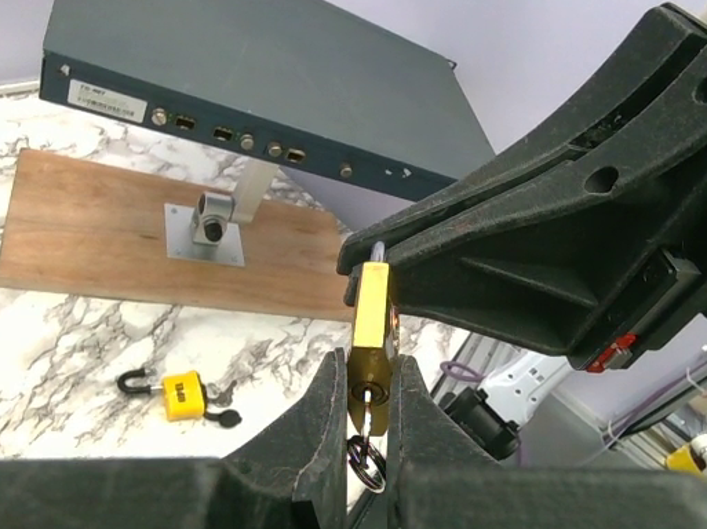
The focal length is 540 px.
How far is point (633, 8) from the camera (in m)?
0.642
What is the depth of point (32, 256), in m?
0.585
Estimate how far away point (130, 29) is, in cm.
41.3
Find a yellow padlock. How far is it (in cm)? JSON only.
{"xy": [182, 394], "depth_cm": 56.1}
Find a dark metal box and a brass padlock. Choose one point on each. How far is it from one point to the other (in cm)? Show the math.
Dark metal box: at (259, 59), depth ≈ 48.5 cm
Brass padlock: at (371, 324), depth ≈ 13.6 cm
Offset across the image ≈ 25.3 cm
Depth offset = 48.5 − 13.6 = 34.9 cm
Distance = √(offset across the image² + depth offset²) = √(25.3² + 34.9²) = 43.1 cm
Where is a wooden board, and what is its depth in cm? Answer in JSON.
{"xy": [94, 232], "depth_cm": 64.6}
